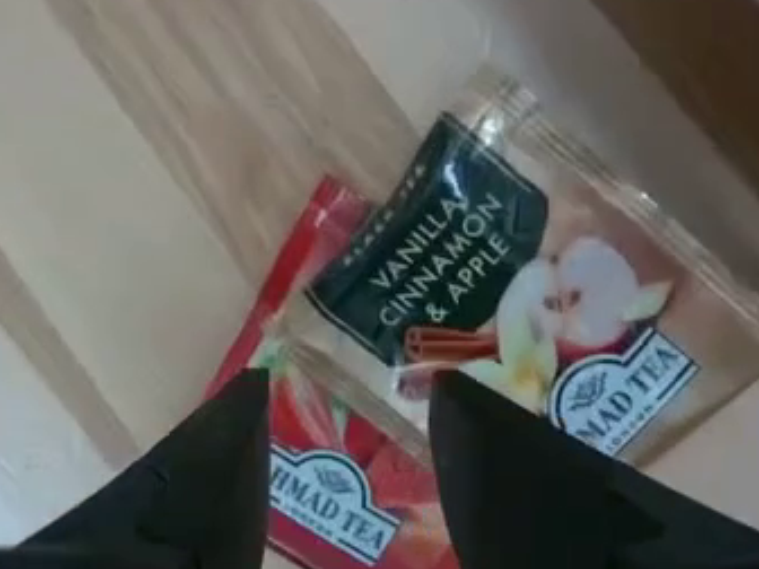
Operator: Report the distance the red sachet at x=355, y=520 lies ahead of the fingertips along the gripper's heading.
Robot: 2.8 centimetres
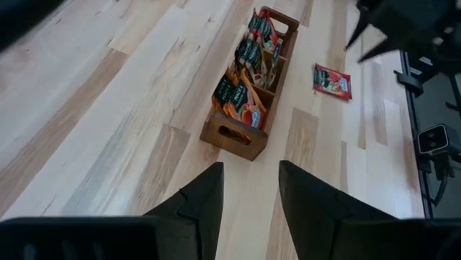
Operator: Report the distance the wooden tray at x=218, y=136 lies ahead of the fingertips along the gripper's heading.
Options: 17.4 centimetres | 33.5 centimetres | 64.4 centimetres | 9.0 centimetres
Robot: 17.4 centimetres
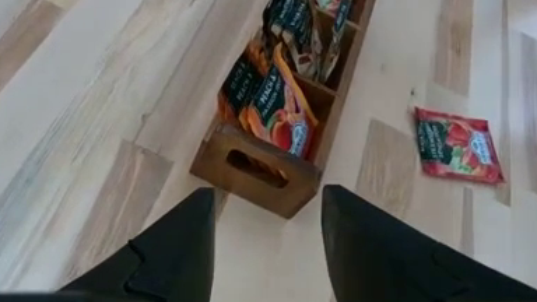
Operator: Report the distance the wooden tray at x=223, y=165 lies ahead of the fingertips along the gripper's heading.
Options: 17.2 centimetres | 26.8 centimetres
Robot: 17.2 centimetres
